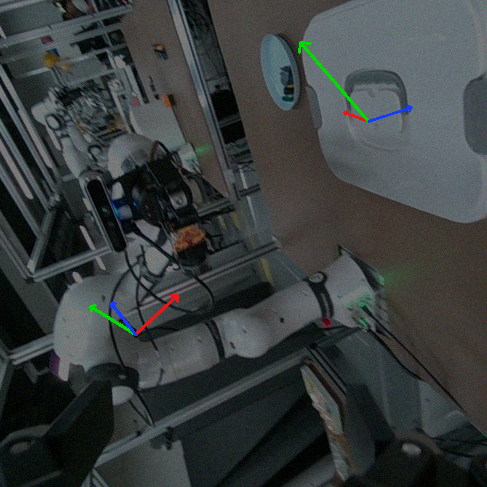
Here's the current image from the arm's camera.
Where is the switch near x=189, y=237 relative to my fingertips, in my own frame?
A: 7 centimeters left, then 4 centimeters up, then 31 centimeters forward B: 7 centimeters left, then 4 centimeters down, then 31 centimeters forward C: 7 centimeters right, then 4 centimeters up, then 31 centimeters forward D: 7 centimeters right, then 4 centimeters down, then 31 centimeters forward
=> A
